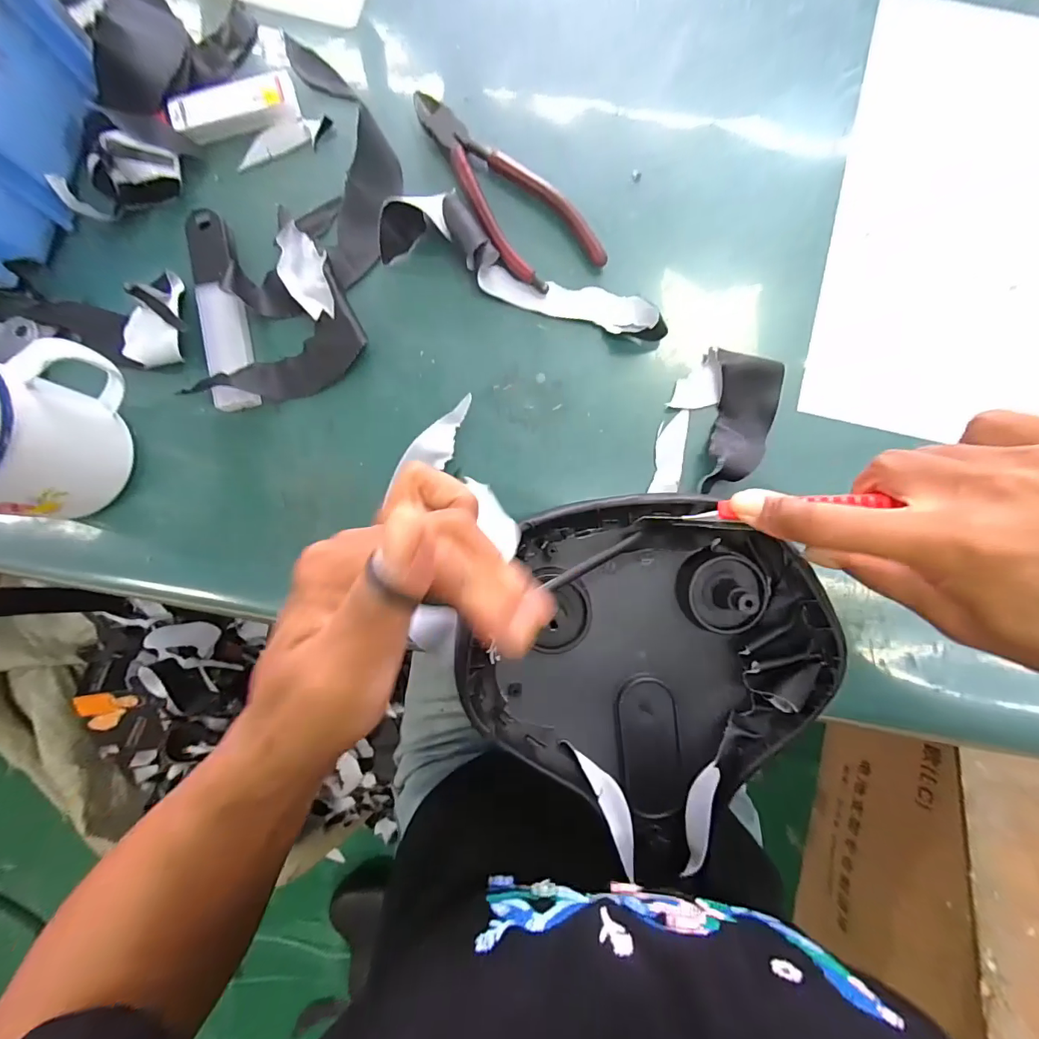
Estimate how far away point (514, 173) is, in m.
0.292
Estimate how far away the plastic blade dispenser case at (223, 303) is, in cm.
29.3
